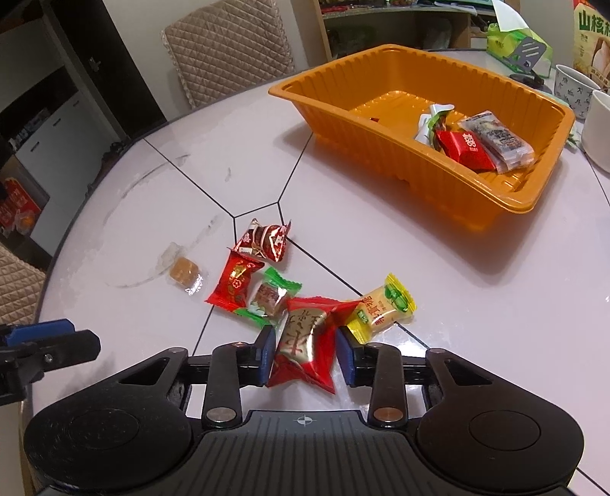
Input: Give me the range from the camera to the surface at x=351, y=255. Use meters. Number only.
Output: 0.215
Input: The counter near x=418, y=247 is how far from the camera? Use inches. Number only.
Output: 8.1
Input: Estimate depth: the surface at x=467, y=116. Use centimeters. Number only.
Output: 27.8
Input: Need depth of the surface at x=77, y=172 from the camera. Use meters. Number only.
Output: 1.789
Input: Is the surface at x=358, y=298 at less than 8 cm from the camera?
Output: No
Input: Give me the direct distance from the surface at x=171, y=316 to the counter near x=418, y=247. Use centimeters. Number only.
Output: 20.9
